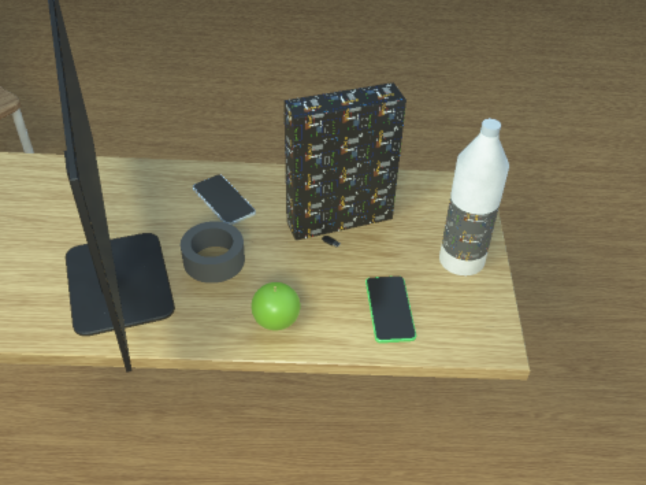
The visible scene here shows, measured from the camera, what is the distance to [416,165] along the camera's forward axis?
9.658 ft

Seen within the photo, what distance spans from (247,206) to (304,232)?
14.4cm

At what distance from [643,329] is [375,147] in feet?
4.825

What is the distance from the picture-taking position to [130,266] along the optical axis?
135.4 cm

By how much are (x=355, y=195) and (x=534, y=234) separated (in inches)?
57.43

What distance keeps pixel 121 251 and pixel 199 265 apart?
6.71 inches

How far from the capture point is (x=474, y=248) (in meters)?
1.317

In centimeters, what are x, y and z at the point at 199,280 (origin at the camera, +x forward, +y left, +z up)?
(134.3, 22.4, -6.8)

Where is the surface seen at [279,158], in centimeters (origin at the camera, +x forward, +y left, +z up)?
(295.5, 17.1, 33.6)

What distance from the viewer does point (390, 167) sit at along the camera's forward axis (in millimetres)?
1376

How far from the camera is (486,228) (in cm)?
128.8

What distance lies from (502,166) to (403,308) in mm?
302

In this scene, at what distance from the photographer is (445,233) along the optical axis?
1340mm

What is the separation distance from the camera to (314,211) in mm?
1387

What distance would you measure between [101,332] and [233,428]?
0.907m

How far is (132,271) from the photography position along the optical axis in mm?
1345

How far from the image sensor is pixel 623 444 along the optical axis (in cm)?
204.3

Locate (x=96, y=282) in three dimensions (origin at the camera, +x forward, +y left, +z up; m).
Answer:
(1.324, 0.401, -0.072)
